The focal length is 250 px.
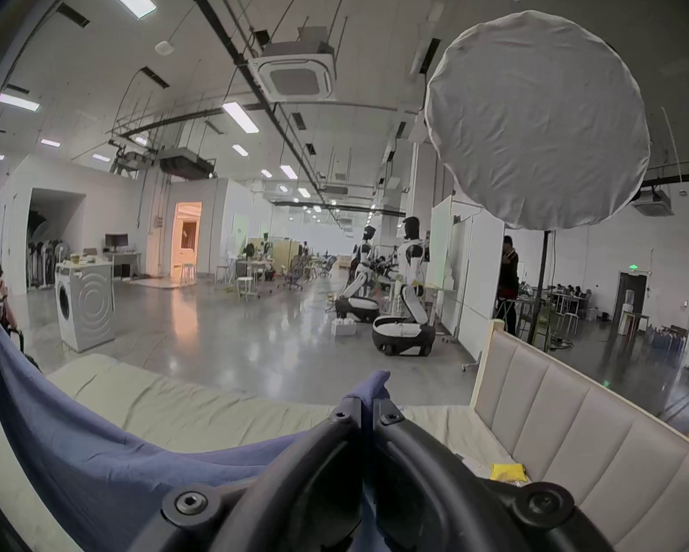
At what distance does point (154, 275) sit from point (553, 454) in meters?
8.525

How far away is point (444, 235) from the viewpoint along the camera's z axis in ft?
11.824

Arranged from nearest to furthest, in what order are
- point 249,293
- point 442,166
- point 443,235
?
point 443,235 → point 249,293 → point 442,166

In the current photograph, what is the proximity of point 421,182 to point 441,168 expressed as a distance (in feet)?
2.304

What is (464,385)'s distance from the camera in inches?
77.78

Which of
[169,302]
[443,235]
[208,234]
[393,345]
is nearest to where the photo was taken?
[393,345]

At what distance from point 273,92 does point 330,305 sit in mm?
3959

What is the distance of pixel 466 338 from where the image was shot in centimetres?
284.2

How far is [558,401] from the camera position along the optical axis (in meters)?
0.416

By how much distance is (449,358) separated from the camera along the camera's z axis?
8.577 ft

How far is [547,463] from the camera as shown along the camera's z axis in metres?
0.367

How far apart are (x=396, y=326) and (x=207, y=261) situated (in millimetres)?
5888

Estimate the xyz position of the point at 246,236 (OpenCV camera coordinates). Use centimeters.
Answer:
(-298.1, -121.6, 717.5)

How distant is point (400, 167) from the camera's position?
6821 mm

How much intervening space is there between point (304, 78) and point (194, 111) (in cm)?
330.5

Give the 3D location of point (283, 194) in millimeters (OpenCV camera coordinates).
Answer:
(-1949, -2582, 7529)

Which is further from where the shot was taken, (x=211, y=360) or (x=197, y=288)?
(x=197, y=288)

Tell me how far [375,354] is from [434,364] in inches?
26.35

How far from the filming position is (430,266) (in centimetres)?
378.5

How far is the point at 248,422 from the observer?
72.6cm

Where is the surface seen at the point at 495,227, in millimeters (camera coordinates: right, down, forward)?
(1589, -544, 2302)

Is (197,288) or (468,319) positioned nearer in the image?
(468,319)

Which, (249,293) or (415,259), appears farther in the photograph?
(249,293)
